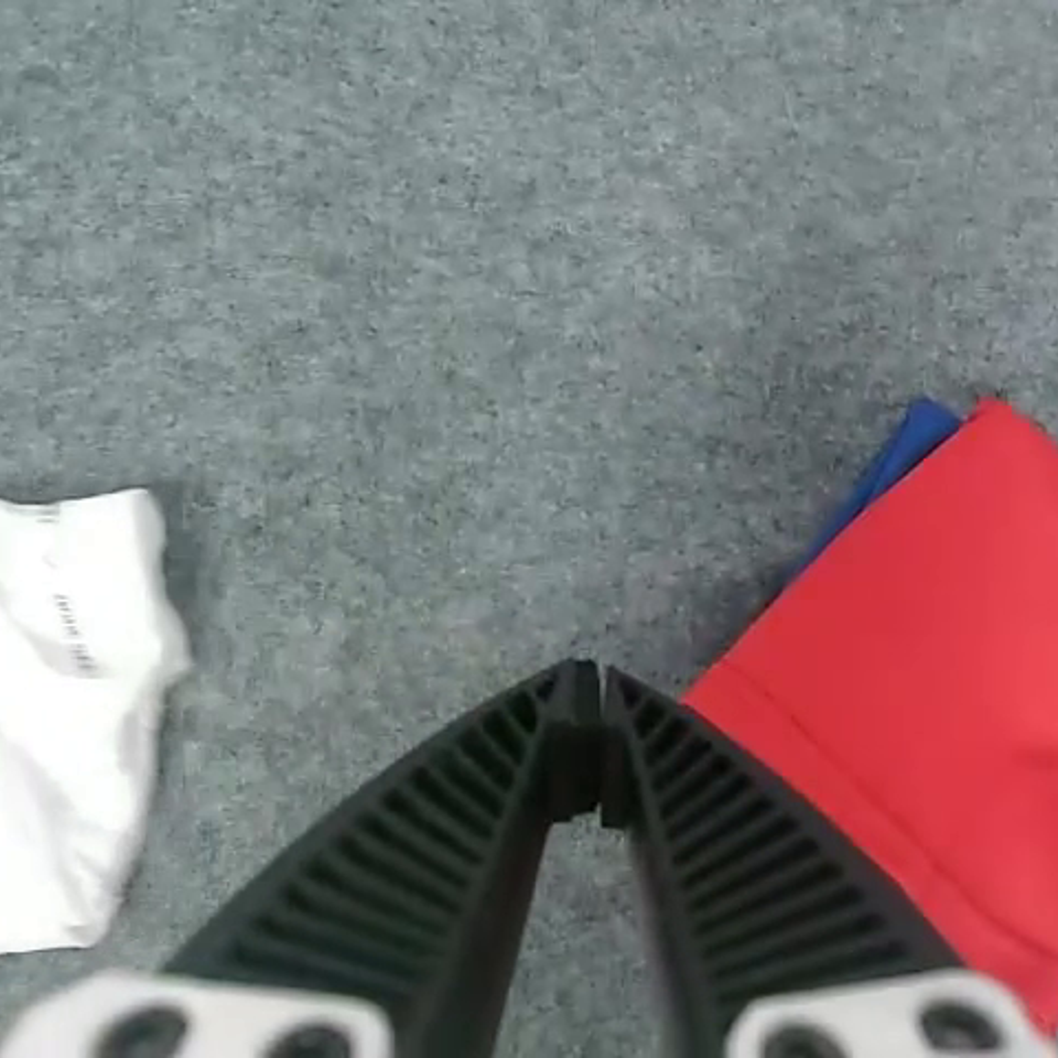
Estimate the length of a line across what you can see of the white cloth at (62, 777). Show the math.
True size ≈ 12.9 cm
Edge pixels: (62, 503), (62, 946)
Size in the image = 946 - 503 = 443 px
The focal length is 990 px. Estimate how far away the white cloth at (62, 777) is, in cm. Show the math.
Distance = focal length * true size / size in the image = 990 * 12.9 / 443 = 28.8 cm
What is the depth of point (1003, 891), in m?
0.302
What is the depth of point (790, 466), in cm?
36.4
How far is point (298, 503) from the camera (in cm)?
32.6
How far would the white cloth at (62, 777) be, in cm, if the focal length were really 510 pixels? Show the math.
Distance = focal length * true size / size in the image = 510 * 12.9 / 443 = 14.9 cm
